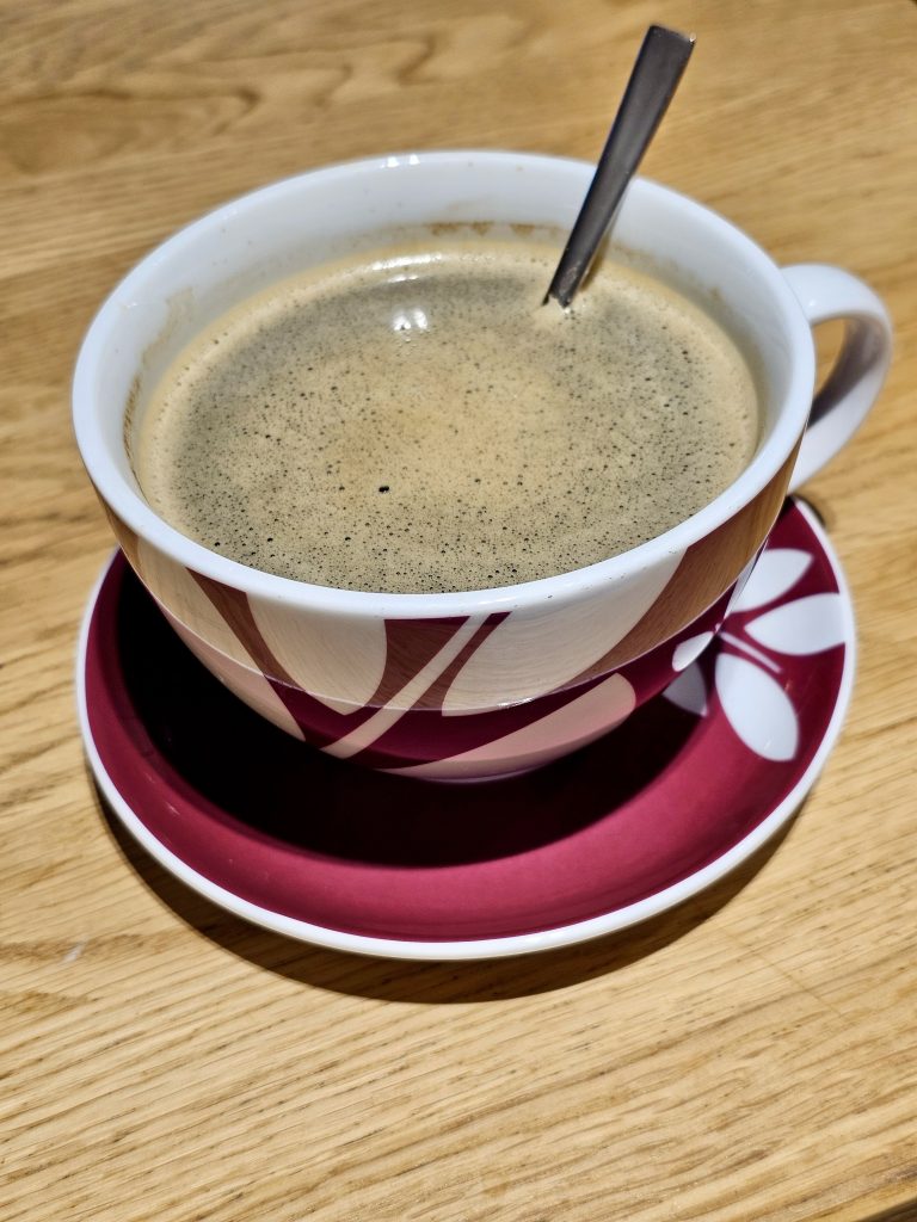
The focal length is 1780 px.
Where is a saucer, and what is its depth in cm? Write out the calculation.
Location: (480, 829)
Endpoints: (114, 812), (829, 751)
Apparent span = sqrt((829 - 114)**2 + (812 - 751)**2) = 718 px
True span ~ 12.3 cm
Depth = focal length * true span / apparent span = 1780 * 12.3 / 718 = 30.5 cm
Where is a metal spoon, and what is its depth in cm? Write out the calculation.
Location: (622, 150)
Endpoints: (557, 300), (674, 31)
Apparent span = sqrt((674 - 557)**2 + (300 - 31)**2) = 293 px
True span ~ 5.4 cm
Depth = focal length * true span / apparent span = 1780 * 5.4 / 293 = 32.8 cm
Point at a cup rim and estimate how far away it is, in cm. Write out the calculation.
Location: (439, 600)
Endpoints: (79, 442), (812, 387)
Apparent span = sqrt((812 - 79)**2 + (442 - 387)**2) = 735 px
True span ~ 11.3 cm
Depth = focal length * true span / apparent span = 1780 * 11.3 / 735 = 27.4 cm
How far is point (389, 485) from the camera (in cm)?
31.2
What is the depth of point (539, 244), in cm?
36.0
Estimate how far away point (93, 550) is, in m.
0.361
